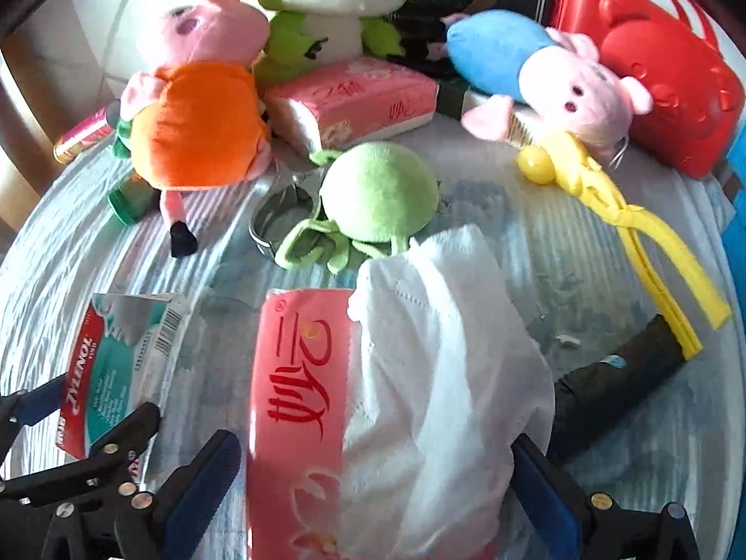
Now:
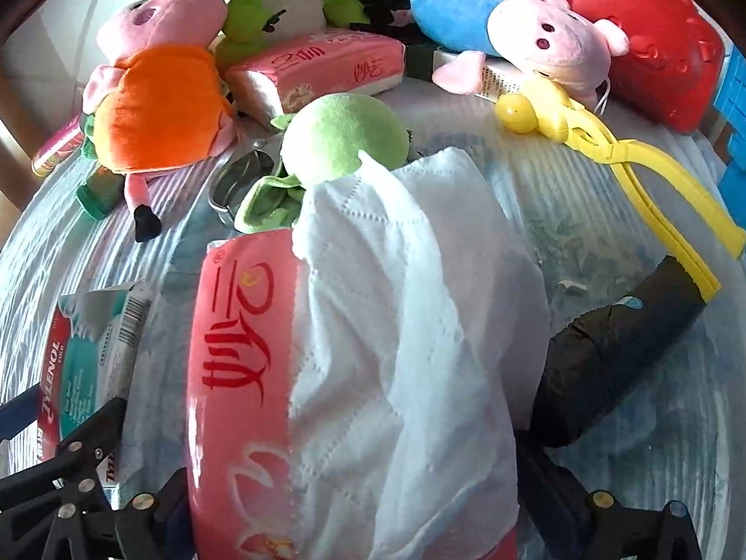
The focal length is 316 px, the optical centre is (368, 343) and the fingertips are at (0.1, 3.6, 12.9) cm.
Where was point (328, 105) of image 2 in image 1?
[371, 159]
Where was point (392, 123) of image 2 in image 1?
[425, 179]
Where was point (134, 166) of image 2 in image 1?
[173, 183]
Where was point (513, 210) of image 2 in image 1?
[524, 265]
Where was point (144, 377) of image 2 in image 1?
[184, 389]
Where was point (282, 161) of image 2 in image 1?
[322, 203]
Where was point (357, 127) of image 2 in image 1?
[395, 183]
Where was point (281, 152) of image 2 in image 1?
[321, 193]
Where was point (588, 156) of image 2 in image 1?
[598, 213]
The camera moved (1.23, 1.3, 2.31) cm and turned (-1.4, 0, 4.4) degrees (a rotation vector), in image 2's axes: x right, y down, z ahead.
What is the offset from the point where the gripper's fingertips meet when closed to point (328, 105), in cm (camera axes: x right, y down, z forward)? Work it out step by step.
Same point in image 1: (371, 159)
Lens distortion: too large to triangulate
Depth ≈ 11.6 cm
Right of the camera ≈ -1.9 cm
Down from the camera ≈ -11.1 cm
Offset = (right, down, depth) - fingertips = (-1.9, -11.1, 11.6) - (0.1, 3.6, 12.9) = (-2.0, -14.7, -1.3) cm
If I closed now, would that point be between the fingertips? no
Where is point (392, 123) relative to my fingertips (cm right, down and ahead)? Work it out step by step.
Same point in image 1: (425, 179)
Lens distortion: too large to triangulate
Depth ≈ 12.4 cm
Right of the camera ≈ 1.2 cm
Down from the camera ≈ -10.6 cm
Offset = (right, down, depth) - fingertips = (1.2, -10.6, 12.4) - (0.1, 3.6, 12.9) = (1.1, -14.2, -0.5) cm
If I closed now, would that point be between the fingertips? no
